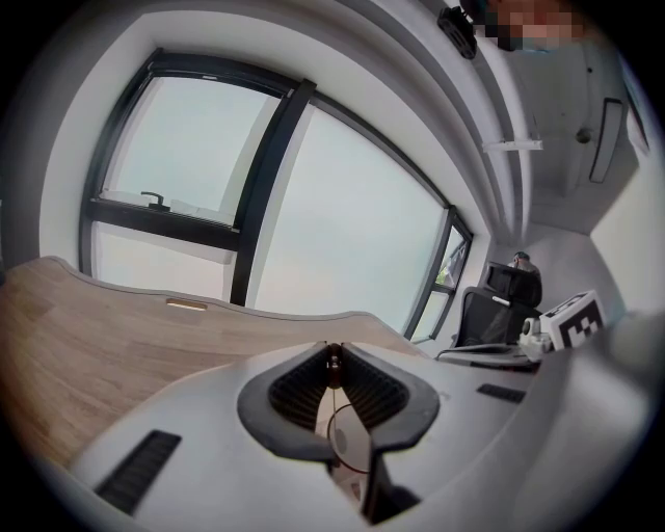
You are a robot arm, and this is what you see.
<question>At what distance from the camera does the spot at 411,221 appear?
Options: 1227 mm | 2616 mm</question>
<answer>1227 mm</answer>
<question>Work out how far the spot at 271,200 is from the camera's viewpoint.
Options: 452 mm | 1136 mm | 716 mm | 285 mm</question>
<answer>716 mm</answer>
<question>The spot at 198,362 and the spot at 308,238: how much farther off is the second one?
Options: 1211 mm | 666 mm | 4002 mm | 2201 mm</question>
<answer>666 mm</answer>
<question>Where along the depth axis is the spot at 257,168, counting from the camera?
Options: 986 mm | 1702 mm | 331 mm | 571 mm</question>
<answer>571 mm</answer>
<question>Who's closer to the camera, the spot at 361,157 or the spot at 293,326?
Options: the spot at 293,326 | the spot at 361,157</question>
<answer>the spot at 293,326</answer>
<question>Between the spot at 293,326 and the spot at 308,238, how far is it?
Options: 552 mm | 387 mm</question>
<answer>552 mm</answer>
